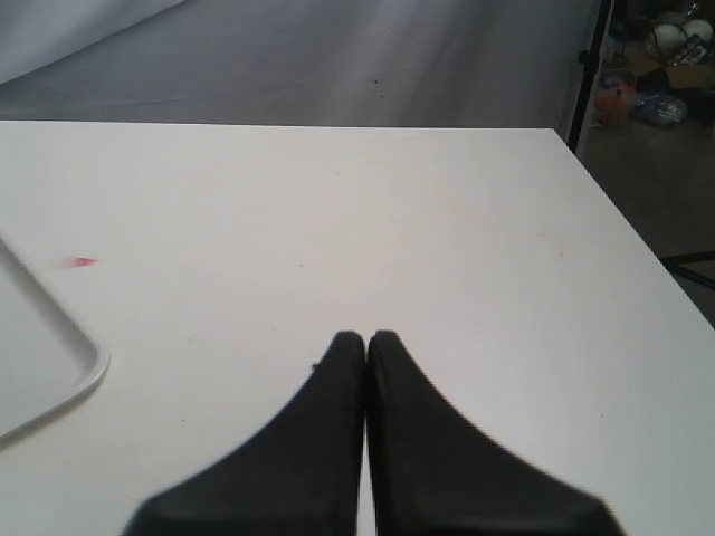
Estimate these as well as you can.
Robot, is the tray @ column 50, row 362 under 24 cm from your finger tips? No.
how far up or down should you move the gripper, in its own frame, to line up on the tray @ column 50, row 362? Down 13.1 cm.
